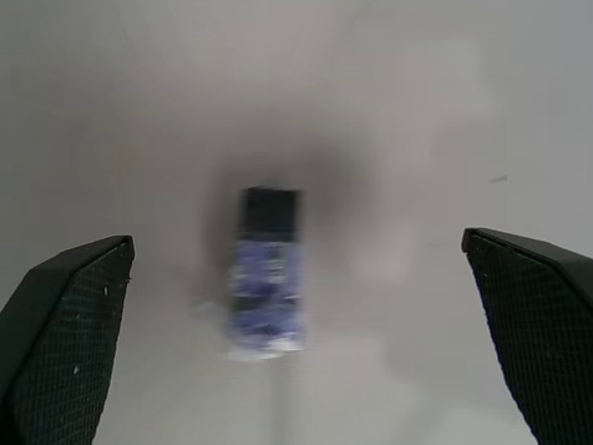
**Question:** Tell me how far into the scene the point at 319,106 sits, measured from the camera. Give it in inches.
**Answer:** 5.5 in

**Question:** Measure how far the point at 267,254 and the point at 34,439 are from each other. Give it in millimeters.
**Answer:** 66 mm

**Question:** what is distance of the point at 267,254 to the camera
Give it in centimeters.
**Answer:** 11.8 cm

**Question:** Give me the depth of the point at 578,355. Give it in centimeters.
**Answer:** 7.2 cm

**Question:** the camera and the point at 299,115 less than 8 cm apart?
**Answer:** No

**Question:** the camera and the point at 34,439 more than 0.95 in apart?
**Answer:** Yes

